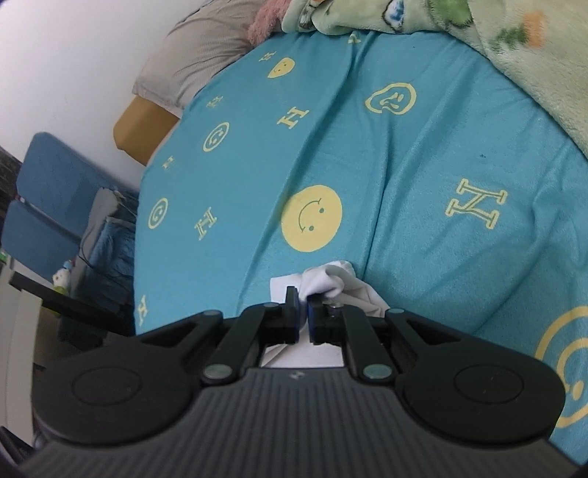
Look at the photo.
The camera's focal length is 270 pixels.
Query: Depth order question: does the spot at 322,195 come after the spot at 139,170 going away from the camera? Return a boolean.
Result: False
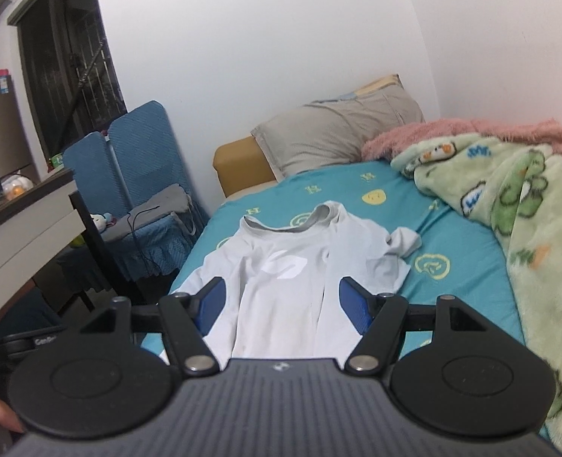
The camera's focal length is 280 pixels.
Query: Depth order question: does the spot at 136,359 come after the spot at 410,93 going away from the camera? Return a boolean.
Result: False
